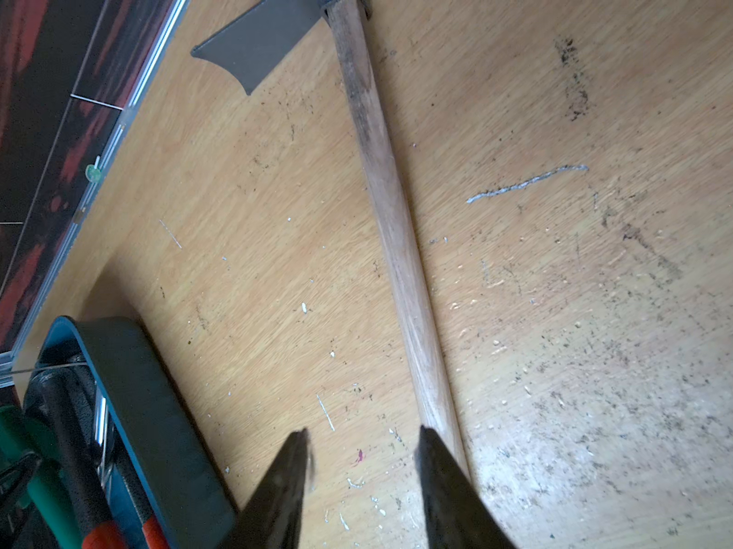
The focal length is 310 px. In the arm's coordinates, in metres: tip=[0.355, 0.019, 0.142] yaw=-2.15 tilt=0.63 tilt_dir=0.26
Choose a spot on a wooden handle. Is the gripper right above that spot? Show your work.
Wooden handle: at (432, 410)
Spot straight below the gripper: (355, 447)
Error right in the image ≈ -0.006 m (measured parallel to the ground, though from here the point appears right of the landing spot)
Error up in the image ≈ -0.039 m (measured parallel to the ground, though from here the point appears above the landing spot)
Image right, in the arm's axes = (cos(yaw), sin(yaw)) = (cos(-2.15), sin(-2.15)) = (-0.547, -0.837)
Image up, in the arm's axes = (-sin(yaw), cos(yaw)) = (0.837, -0.547)
Move = error right * image right + error up * image up = -0.006 * (-0.547, -0.837) + (-0.039) * (0.837, -0.547) = (-0.029, 0.026) m
New position = tip + move = (0.355, 0.019) + (-0.029, 0.026) = (0.326, 0.045) m
Distance to move = sqrt((-0.029)^2 + 0.026^2) = 0.039 m
Lined up (within 0.02 m)? 0.039 >= 0.02, so no
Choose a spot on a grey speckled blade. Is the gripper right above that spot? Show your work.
Grey speckled blade: at (249, 46)
Spot straight below the gripper: (355, 447)
Error right in the image ≈ -0.149 m
Error up in the image ≈ 0.206 m
Image right, in the arm's axes = (cos(yaw), sin(yaw)) = (cos(-2.15), sin(-2.15)) = (-0.547, -0.837)
Image up, in the arm's axes = (-sin(yaw), cos(yaw)) = (0.837, -0.547)
Move = error right * image right + error up * image up = -0.149 * (-0.547, -0.837) + 0.206 * (0.837, -0.547) = (0.254, 0.012) m
New position = tip + move = (0.355, 0.019) + (0.254, 0.012) = (0.609, 0.031) m
Distance to move = sqrt(0.254^2 + 0.012^2) = 0.254 m
Lined up (within 0.02 m)? 0.254 >= 0.02, so no
